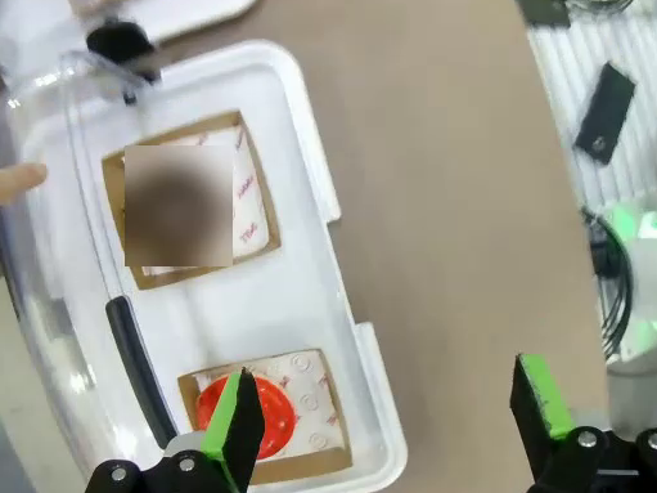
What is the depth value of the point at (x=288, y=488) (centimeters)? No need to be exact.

Approximately 43 cm.

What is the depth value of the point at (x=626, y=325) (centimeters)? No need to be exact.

Approximately 55 cm.

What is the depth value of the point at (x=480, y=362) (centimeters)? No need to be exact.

Approximately 45 cm.

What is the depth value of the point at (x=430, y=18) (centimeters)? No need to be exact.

Approximately 42 cm.

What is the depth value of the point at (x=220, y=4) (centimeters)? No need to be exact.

Approximately 40 cm.

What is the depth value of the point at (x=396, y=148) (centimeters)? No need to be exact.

Approximately 43 cm.

